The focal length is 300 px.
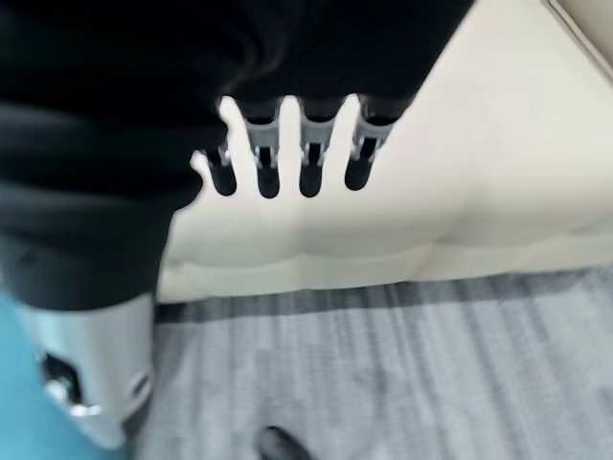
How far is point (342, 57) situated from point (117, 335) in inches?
3.09

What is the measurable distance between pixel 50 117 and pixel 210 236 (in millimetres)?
303

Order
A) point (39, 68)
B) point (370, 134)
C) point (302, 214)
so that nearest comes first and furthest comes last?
1. point (39, 68)
2. point (370, 134)
3. point (302, 214)

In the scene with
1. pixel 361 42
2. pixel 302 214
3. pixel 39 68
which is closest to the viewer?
pixel 39 68

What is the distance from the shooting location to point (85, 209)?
0.052 m

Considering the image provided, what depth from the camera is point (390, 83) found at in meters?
0.074

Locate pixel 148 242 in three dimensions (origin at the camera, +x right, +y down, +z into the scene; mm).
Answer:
(-30, 0, 63)

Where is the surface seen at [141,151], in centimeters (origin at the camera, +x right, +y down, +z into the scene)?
(-2.7, -1.6, 5.3)

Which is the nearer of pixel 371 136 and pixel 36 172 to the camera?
pixel 36 172

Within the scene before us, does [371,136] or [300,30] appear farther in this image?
[371,136]

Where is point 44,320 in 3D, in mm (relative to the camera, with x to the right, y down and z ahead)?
(-50, 15, 61)

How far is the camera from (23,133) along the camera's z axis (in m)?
0.046

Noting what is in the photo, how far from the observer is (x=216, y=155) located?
141 mm

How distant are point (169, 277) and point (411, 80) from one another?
1.489ft

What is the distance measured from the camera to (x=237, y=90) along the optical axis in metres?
0.074

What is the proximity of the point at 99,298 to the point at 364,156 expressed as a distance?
117 mm

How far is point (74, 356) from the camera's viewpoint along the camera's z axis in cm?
6.5

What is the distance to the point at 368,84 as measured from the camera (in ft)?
0.242

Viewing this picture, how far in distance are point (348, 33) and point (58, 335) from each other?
0.085 metres

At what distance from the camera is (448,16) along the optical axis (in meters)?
0.060

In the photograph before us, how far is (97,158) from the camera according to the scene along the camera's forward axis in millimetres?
51

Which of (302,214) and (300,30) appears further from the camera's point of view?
(302,214)

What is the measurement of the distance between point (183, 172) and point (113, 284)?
2.7cm
